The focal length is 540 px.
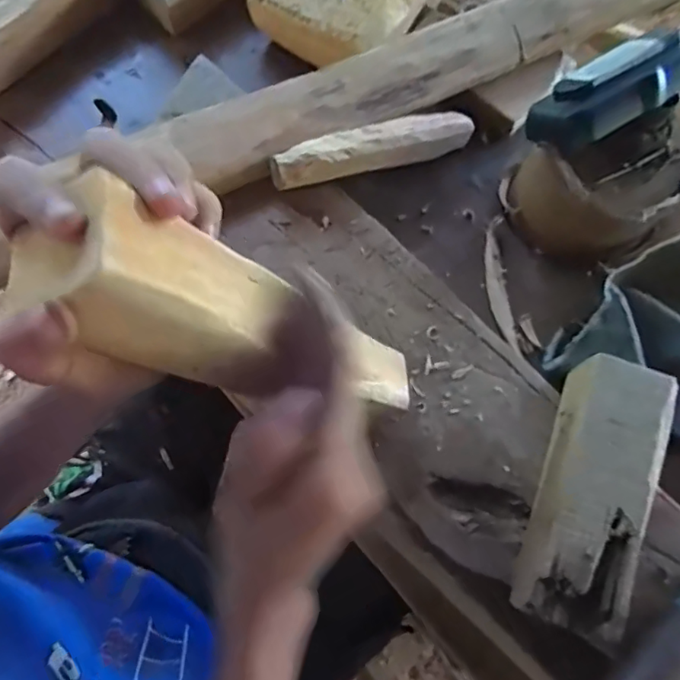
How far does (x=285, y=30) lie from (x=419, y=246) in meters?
0.202

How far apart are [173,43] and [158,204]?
1.244 ft

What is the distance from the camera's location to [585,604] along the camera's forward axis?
11.52 inches

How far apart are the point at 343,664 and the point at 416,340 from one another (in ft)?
1.051

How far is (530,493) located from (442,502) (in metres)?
0.054

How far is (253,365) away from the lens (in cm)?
23.0

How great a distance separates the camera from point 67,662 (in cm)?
25.3

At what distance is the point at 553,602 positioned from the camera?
0.290 meters

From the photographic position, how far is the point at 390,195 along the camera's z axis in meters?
0.433

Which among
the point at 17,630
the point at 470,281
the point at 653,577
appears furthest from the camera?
the point at 470,281

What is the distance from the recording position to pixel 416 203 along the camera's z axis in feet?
1.438

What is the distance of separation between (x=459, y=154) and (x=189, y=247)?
0.323 metres

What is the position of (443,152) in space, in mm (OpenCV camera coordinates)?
(77, -140, 440)

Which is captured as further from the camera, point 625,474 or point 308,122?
point 308,122

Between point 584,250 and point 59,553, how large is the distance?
0.445 meters

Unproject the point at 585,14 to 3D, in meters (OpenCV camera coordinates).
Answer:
(0.184, -0.243, 0.458)

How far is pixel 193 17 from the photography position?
0.471 m

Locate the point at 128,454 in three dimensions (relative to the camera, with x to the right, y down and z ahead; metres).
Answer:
(-0.206, 0.113, 0.496)

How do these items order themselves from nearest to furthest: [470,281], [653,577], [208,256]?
[208,256] → [653,577] → [470,281]

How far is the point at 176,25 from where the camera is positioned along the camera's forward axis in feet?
1.530

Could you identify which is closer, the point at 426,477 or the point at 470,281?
the point at 426,477

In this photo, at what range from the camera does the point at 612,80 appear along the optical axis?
344 mm

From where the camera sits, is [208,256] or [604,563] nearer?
[208,256]
